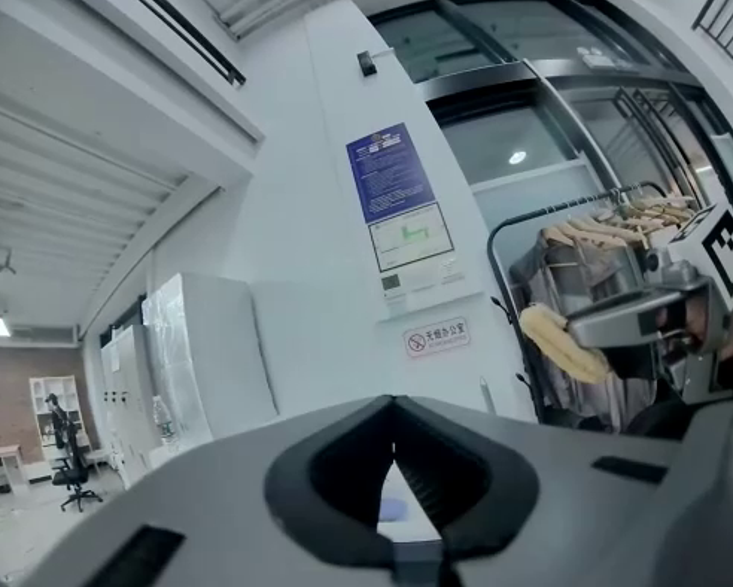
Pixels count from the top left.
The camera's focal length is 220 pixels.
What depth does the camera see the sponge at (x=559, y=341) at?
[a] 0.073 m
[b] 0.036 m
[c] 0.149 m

[c] 0.149 m

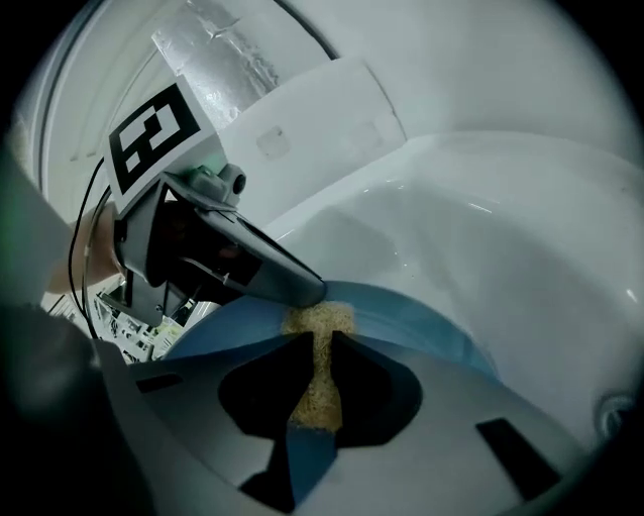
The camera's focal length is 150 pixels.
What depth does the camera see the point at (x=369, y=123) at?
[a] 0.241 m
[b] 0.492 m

[a] 0.241 m

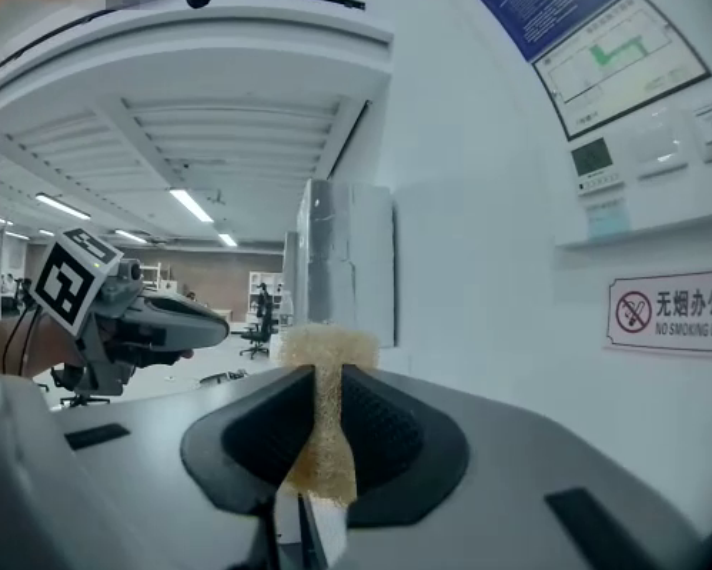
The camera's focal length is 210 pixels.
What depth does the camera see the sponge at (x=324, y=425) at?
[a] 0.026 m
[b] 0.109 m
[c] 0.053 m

[b] 0.109 m

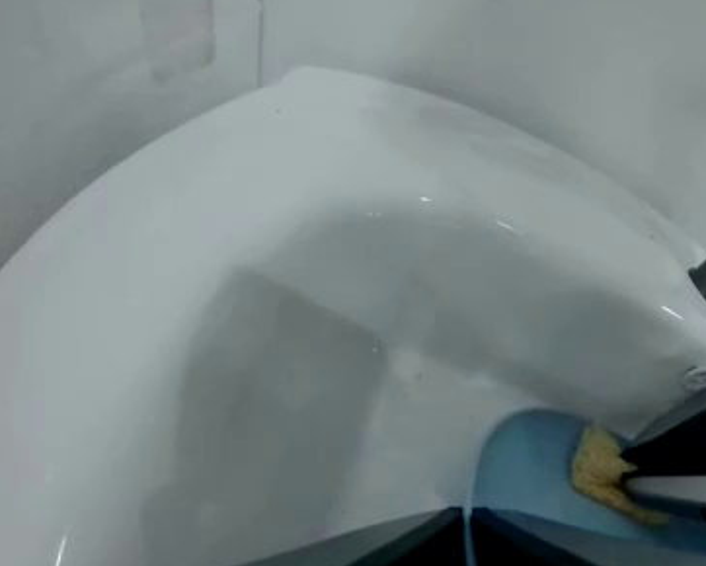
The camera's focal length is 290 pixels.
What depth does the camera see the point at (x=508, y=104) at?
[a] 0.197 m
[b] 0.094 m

[a] 0.197 m

